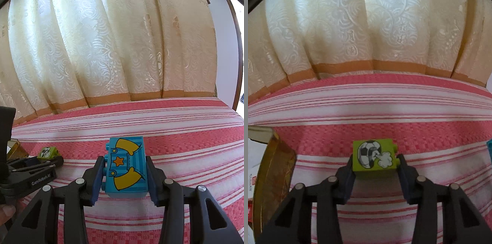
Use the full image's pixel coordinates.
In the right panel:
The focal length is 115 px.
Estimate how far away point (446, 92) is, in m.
0.237
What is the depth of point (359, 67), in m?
0.260
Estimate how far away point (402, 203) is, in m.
0.098
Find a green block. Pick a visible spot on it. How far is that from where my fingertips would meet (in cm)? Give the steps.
Where the fingertips would meet: at (376, 158), depth ≈ 13.1 cm
Green block: at (374, 156), depth ≈ 10.1 cm
Forward = object depth − fingertip depth = 10.1 − 13.1 = -3.0 cm
Right of the fingertips ≈ -0.2 cm
Down from the fingertips ≈ -1.0 cm
Straight-line distance = √(forward² + right² + down²) = √((-3.0)² + (-0.2)² + (-1.0)²) = 3.2 cm
